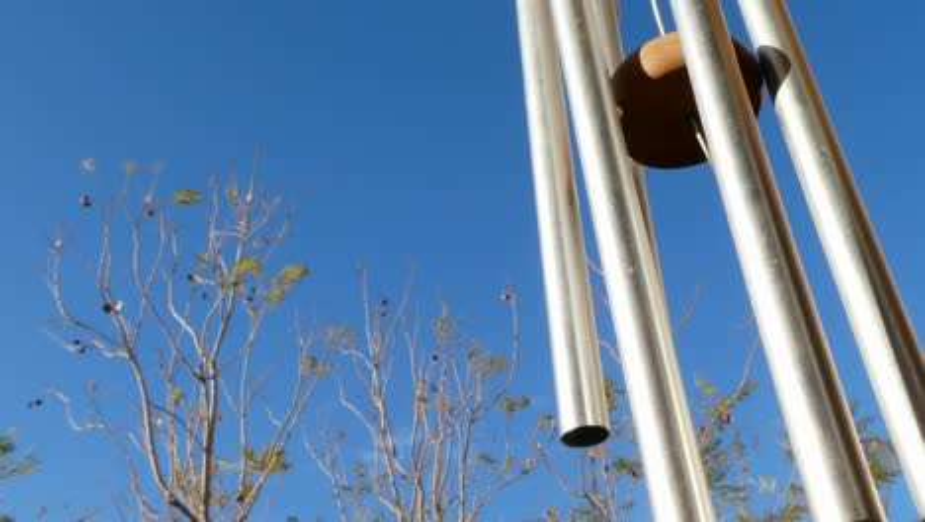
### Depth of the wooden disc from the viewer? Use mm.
644 millimeters.

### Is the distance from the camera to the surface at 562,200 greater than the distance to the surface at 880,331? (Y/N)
Y.

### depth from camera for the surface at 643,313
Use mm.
554 millimeters.

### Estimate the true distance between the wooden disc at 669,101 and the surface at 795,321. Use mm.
170 millimeters.

